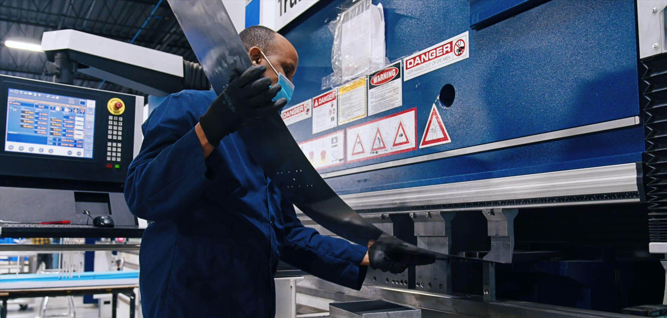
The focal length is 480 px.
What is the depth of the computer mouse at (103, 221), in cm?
207.8
